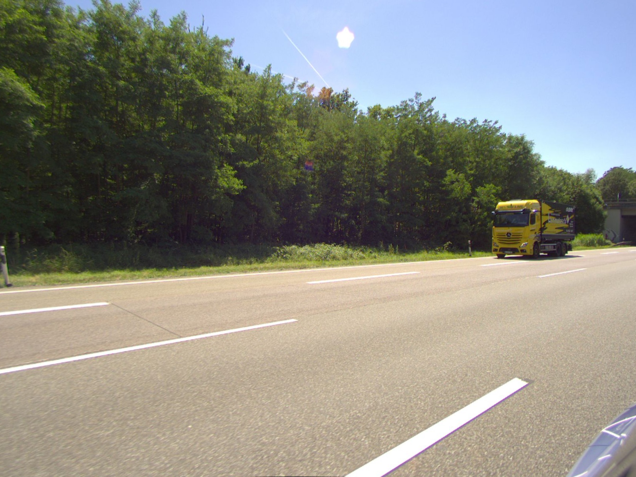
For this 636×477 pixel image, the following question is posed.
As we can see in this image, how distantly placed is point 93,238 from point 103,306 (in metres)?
15.9

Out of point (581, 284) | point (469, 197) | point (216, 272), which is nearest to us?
point (581, 284)

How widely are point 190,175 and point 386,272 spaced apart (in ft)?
42.1

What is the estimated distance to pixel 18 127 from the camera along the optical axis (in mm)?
14646

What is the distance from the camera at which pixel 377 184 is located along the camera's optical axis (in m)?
38.3

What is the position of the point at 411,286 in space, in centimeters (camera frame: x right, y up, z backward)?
(263, -131, -1132)

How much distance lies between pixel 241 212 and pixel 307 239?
36.3 ft

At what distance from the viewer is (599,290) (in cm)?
1094

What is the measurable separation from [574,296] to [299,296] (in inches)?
260

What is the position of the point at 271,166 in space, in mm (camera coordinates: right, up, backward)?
(-2880, 4261, -24182)

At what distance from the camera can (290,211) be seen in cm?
2967

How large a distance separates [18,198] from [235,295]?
551 inches

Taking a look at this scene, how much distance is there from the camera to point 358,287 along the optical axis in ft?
36.0

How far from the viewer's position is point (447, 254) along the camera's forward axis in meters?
28.2

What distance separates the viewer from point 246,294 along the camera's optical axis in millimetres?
9572

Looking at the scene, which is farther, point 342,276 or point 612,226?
point 612,226

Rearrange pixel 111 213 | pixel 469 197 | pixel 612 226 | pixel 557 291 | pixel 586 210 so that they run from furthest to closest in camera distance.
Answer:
pixel 612 226 → pixel 586 210 → pixel 469 197 → pixel 111 213 → pixel 557 291

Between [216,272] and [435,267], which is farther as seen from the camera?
[435,267]

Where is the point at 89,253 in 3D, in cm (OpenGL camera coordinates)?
(-960, -61, -1609)

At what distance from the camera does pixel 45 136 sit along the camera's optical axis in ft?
54.8

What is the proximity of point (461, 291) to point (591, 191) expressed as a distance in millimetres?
68755

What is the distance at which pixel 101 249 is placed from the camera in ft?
56.7

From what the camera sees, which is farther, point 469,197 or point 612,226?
point 612,226
